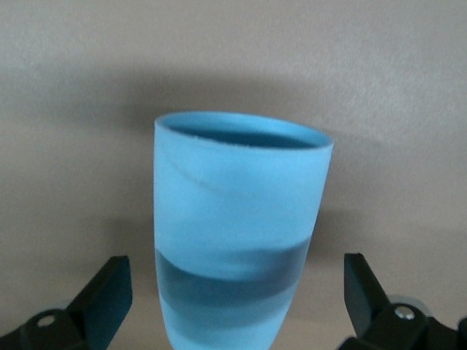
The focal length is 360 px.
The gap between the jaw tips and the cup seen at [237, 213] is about 42 millimeters.
